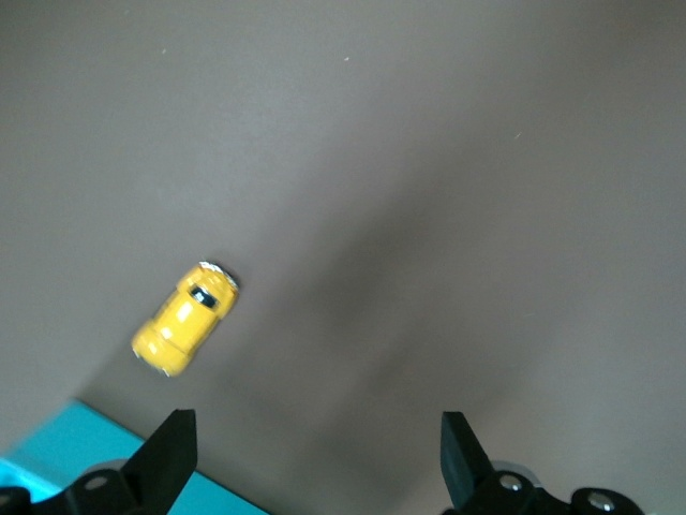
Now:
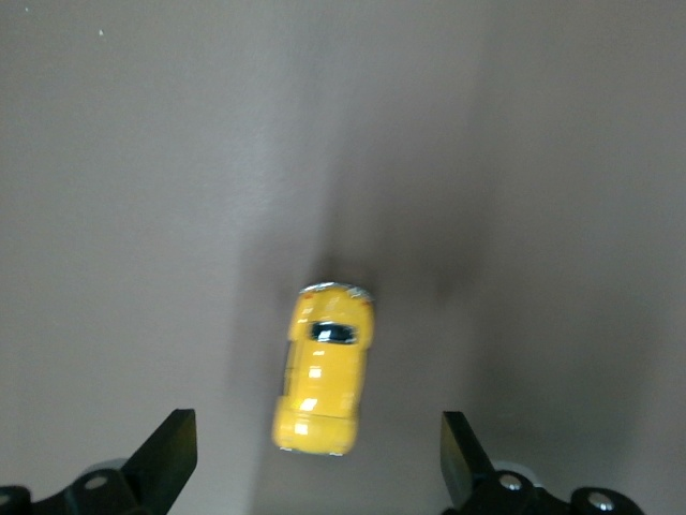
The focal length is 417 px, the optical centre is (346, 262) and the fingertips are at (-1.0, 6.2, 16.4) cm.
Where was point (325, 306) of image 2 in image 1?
[208, 280]
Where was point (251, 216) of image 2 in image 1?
[194, 203]
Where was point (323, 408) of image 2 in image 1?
[173, 339]
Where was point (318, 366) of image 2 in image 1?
[184, 312]
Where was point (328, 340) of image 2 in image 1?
[199, 301]
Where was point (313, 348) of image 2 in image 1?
[187, 300]
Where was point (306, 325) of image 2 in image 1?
[190, 284]
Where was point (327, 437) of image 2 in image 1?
[165, 358]
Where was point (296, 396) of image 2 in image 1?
[160, 323]
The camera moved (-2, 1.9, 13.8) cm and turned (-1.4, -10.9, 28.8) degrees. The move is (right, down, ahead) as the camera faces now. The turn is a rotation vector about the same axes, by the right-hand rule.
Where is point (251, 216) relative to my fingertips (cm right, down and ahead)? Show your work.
In image 1: (194, 203)
Lens distortion: small
With the camera's turn undone = (194, 203) rotated by (1.4, 10.9, -28.8) degrees = (264, 254)
Parallax in y = 254 - 216 = 38 px
Pixels from centre = 254 - 262 = -8 px
Depth = (focal length × move down - pixels from centre × move ahead) / parallax = (417 × 1.9 - (-8) × 13.8) / 38 = (792.3 - (-110.4)) / 38 = 902.7 / 38 = 23.8 cm
Right of the camera = (x - centre x) × depth / focal length = (251 - 346) × 23.8 / 417 = -5.4 cm
Down from the camera = (y - centre y) × depth / focal length = (216 - 262) × 23.8 / 417 = -2.6 cm
Offset = (right, down, depth) - fingertips = (-5.4, -2.6, 23.8) - (-1.0, 6.2, 16.4) = (-4.4, -8.8, 7.4) cm
Would closing now pinch that exact spot? no
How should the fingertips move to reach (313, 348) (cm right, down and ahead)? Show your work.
In image 1: (187, 300)
Lens distortion: small, but there's too little parallax to triangulate reliably
Depth ≈ 21.1 cm
Right of the camera = (x - centre x) × depth / focal length = (313 - 346) × 21.1 / 417 = -1.7 cm
Down from the camera = (y - centre y) × depth / focal length = (348 - 262) × 21.1 / 417 = 4.4 cm
Offset = (right, down, depth) - fingertips = (-1.7, 4.4, 21.1) - (-1.0, 6.2, 16.4) = (-0.7, -1.8, 4.7) cm
Would closing now pinch that exact spot? no
